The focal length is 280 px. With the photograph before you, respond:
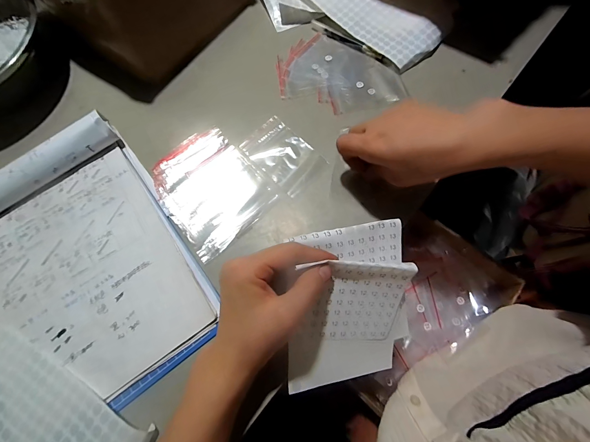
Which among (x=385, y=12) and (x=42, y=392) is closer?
(x=42, y=392)

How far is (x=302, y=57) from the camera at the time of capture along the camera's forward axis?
1.367ft

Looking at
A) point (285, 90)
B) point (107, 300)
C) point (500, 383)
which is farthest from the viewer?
point (285, 90)

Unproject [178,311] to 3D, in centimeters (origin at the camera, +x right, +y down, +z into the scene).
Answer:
(-12.3, 9.6, 29.9)

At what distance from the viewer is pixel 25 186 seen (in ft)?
1.102

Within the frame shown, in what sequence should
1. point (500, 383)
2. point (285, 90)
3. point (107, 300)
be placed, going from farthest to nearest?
1. point (285, 90)
2. point (107, 300)
3. point (500, 383)

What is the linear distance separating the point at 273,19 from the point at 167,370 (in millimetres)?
505

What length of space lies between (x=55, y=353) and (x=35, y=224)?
153mm

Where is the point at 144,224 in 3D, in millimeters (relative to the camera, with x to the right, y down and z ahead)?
(-177, 5, 333)

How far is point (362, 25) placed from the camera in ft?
1.378

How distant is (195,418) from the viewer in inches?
8.37

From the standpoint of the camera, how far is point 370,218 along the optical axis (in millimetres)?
327

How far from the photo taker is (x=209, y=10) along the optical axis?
42.3 centimetres

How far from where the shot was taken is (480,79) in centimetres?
38.8

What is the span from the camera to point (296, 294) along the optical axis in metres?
0.226

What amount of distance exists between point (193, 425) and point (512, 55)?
574 millimetres

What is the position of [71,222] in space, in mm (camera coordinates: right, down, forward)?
(-266, 2, 337)

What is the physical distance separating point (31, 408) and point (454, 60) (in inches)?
24.99

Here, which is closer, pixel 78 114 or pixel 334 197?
pixel 334 197

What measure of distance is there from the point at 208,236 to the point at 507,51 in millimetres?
489

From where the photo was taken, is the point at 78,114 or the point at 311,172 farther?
the point at 78,114

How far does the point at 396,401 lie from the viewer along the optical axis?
12.82 inches

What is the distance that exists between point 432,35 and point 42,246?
0.573 m
